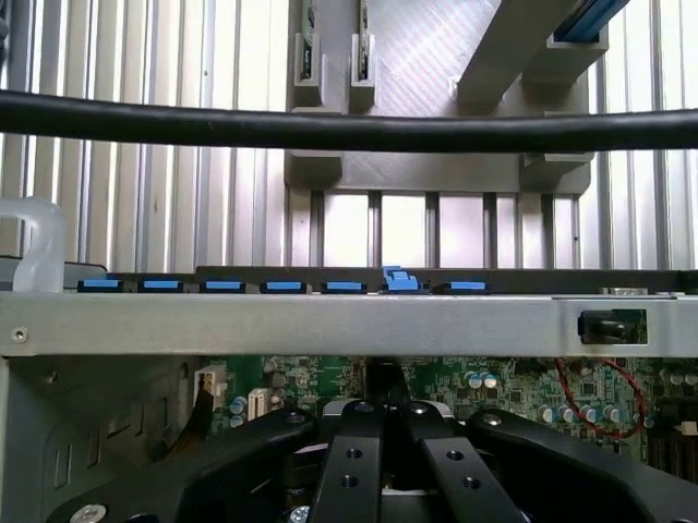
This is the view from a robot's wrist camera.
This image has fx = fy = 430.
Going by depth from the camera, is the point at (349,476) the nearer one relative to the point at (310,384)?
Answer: Yep.
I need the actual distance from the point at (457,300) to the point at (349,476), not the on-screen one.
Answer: The segment joining the point at (457,300) and the point at (349,476) has a length of 0.057 m.
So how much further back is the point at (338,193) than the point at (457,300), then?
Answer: The distance from the camera to the point at (338,193) exceeds that to the point at (457,300) by 0.175 m.
